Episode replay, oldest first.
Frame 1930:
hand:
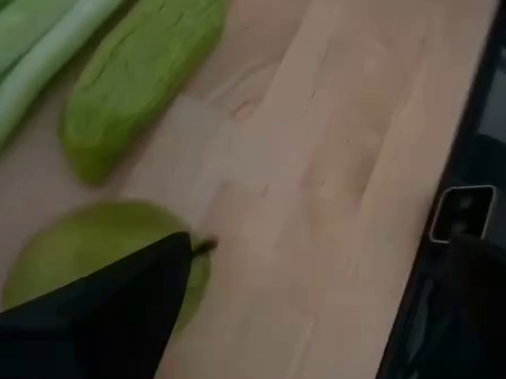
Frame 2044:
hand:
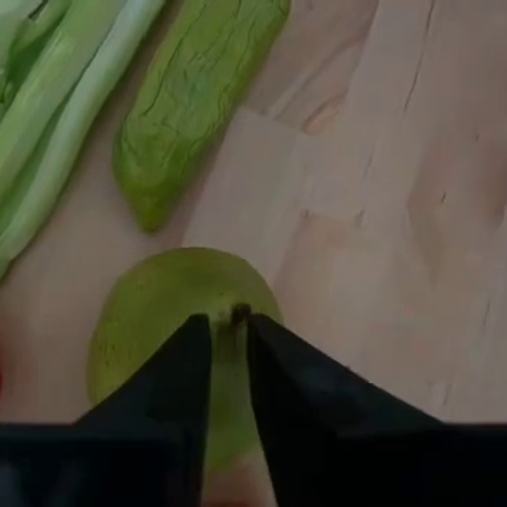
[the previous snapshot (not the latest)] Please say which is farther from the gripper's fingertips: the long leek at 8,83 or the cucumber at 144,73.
the long leek
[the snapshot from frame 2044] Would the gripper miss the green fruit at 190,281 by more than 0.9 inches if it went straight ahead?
nope
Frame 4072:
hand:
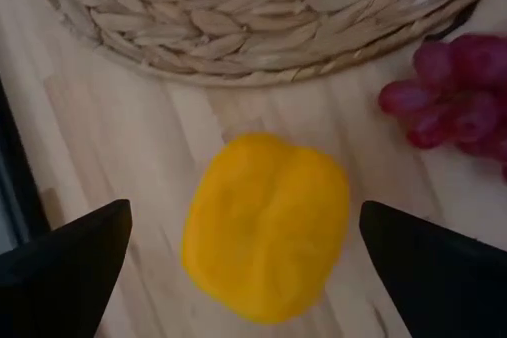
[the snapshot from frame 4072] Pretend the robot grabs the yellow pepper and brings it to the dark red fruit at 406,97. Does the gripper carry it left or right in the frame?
right
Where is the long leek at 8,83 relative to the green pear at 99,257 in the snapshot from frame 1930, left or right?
left
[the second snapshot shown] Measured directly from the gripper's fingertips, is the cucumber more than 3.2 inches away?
yep
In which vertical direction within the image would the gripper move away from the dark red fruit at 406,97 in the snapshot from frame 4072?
down
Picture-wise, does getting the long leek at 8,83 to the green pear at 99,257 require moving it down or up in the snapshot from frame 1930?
down
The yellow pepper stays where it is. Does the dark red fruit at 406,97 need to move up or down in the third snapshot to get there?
down
